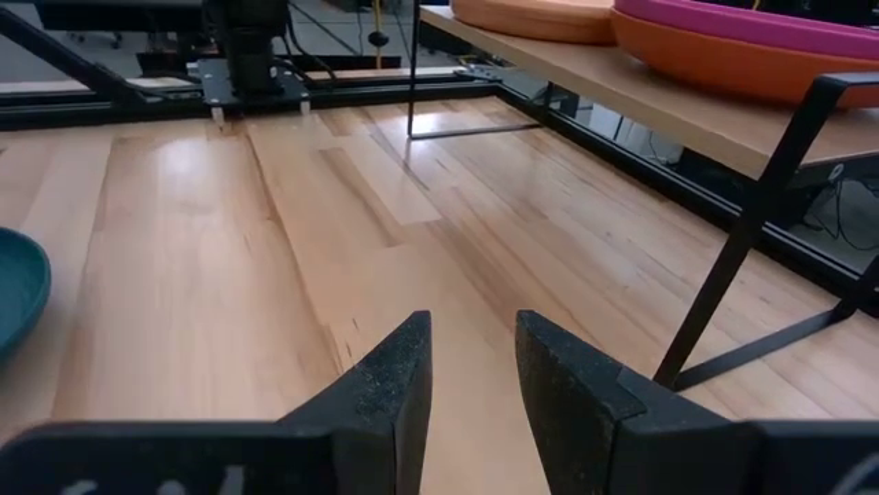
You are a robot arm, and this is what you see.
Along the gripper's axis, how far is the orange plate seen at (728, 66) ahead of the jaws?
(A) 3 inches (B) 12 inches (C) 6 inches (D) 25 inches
(C) 6 inches
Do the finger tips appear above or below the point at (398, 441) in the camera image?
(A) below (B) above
(B) above
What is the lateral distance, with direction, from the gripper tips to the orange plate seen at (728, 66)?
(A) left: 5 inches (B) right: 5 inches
(B) right: 5 inches
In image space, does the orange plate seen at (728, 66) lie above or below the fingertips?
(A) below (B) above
(B) above
